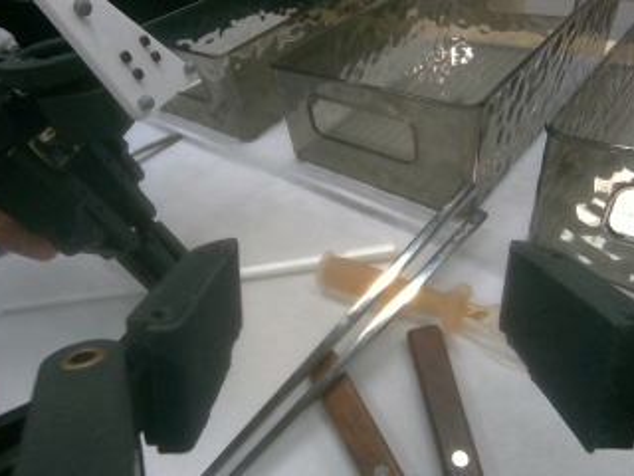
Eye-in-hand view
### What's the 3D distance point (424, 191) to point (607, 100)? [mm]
125 millimeters

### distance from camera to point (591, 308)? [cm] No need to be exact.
7 centimeters

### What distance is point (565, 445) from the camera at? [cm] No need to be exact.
16 centimeters

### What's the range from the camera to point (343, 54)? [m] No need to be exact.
0.34 meters

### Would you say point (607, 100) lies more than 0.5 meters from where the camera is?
no

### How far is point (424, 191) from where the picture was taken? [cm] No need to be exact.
27 centimeters

